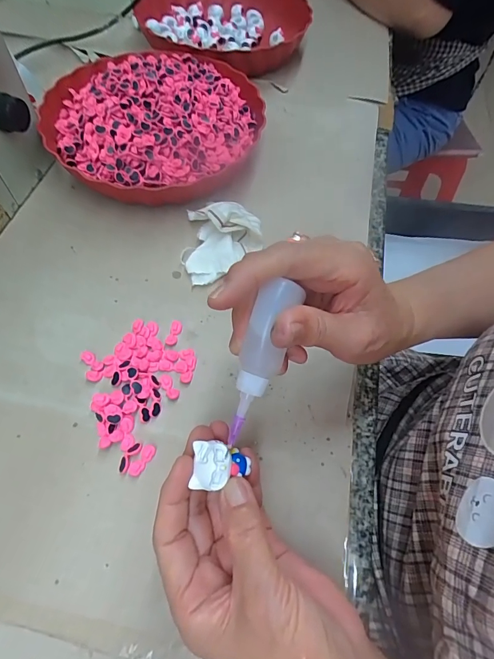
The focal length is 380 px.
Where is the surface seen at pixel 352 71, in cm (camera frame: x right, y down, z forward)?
(22.4, -54.7, 80.7)

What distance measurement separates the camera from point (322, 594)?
0.202 metres

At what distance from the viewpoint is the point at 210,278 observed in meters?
0.364

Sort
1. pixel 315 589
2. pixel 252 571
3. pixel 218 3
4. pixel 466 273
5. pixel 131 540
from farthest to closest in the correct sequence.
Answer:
pixel 218 3 > pixel 466 273 > pixel 131 540 > pixel 315 589 > pixel 252 571

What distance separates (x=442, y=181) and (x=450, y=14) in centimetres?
48.7

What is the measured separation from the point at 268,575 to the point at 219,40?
62.4cm

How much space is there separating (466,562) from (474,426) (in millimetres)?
68

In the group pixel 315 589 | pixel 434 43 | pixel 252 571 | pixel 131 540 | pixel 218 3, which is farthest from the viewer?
pixel 434 43

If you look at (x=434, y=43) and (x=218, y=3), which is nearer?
(x=218, y=3)

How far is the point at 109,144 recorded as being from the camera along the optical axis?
0.388m

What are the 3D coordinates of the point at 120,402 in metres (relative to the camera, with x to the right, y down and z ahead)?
(-0.098, 0.056, 0.294)

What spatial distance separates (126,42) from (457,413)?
640 millimetres

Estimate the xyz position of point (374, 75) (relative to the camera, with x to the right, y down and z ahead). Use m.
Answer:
(0.272, -0.542, 0.813)

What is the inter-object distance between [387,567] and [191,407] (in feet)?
0.605

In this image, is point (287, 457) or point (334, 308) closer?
point (334, 308)

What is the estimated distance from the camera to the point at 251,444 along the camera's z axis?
286 millimetres

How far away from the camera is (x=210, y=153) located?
15.71 inches

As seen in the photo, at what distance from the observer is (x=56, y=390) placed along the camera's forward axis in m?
0.307

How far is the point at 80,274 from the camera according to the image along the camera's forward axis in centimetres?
37.2

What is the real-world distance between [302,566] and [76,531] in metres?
0.154

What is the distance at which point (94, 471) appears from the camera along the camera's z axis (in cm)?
27.9

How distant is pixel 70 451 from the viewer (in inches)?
11.19

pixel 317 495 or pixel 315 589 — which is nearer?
pixel 315 589
